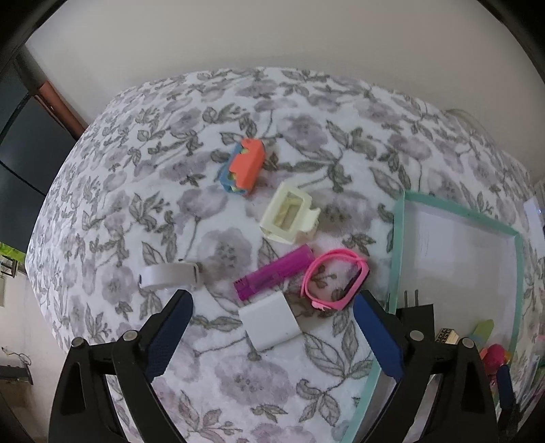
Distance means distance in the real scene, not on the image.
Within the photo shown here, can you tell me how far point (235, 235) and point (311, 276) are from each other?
9.0 cm

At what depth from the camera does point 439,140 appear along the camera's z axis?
0.740ft

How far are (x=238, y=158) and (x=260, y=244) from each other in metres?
0.102

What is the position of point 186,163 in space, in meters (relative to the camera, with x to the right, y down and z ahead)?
(-0.114, -0.096, 0.254)

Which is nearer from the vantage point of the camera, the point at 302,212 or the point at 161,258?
the point at 302,212

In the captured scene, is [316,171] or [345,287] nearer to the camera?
[345,287]

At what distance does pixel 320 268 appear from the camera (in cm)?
19.7

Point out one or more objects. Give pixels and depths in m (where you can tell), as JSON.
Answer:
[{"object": "white ring", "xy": [169, 278]}, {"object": "white square block", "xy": [269, 322], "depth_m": 0.163}, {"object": "pink wristband", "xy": [336, 279], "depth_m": 0.191}, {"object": "cream hair clip", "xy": [290, 213], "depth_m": 0.194}, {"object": "purple lighter", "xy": [273, 278], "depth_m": 0.192}, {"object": "orange-and-blue toy", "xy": [244, 167], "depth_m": 0.224}]

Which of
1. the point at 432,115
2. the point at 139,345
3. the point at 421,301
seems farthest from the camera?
the point at 432,115

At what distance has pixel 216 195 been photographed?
240 mm

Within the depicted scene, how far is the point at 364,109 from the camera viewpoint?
0.259m

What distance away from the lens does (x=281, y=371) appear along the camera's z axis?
0.168m

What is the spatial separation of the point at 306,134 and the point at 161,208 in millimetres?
213

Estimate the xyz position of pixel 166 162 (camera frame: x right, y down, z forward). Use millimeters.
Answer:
(-159, -109, 275)

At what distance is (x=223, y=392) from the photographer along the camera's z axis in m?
0.165

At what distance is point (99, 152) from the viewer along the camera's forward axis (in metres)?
0.340

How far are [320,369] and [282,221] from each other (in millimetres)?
146

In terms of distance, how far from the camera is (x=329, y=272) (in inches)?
7.65
